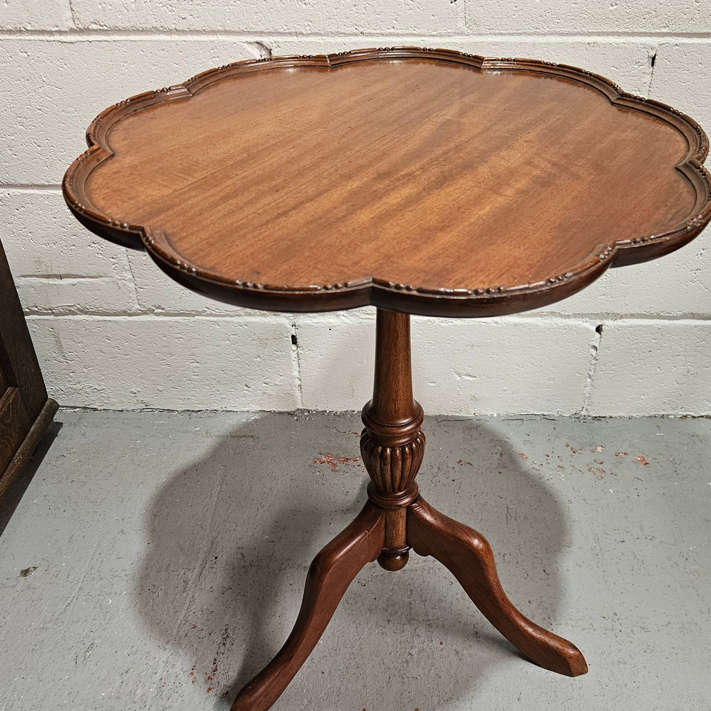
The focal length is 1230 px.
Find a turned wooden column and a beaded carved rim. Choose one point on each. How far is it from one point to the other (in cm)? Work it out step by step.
Turned wooden column: at (393, 434), depth ≈ 138.5 cm
Beaded carved rim: at (379, 287), depth ≈ 109.7 cm
Difference across the image ≈ 14.3 cm
Depth difference = 138.5 - 109.7 = 28.8 cm
Distance = √(difference across the image² + depth difference²) = √(14.3² + 28.8²) = 32.2 cm
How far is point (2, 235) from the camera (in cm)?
180.3
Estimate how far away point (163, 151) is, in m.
1.29
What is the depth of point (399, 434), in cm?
138.5
